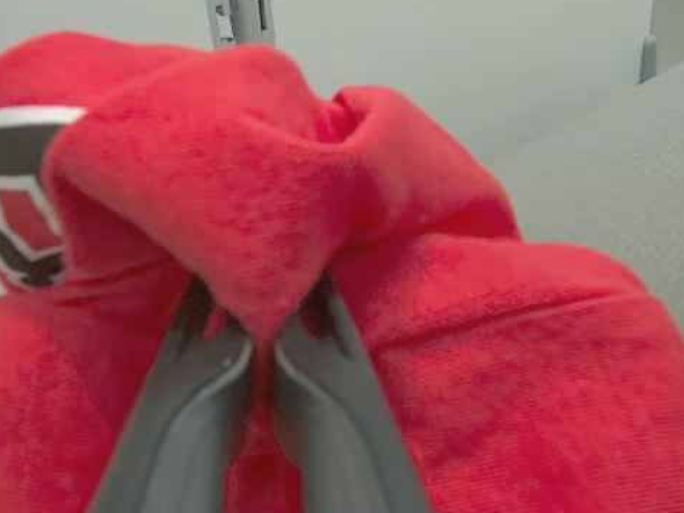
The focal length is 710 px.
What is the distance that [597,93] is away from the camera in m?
1.26

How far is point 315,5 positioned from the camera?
756 millimetres

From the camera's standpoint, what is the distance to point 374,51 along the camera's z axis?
0.84m

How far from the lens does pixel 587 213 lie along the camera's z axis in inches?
21.39

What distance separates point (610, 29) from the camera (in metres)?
1.23

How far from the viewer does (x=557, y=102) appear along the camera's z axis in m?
1.18

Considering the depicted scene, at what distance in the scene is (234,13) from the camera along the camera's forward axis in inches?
27.25

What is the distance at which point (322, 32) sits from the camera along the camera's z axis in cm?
77.5
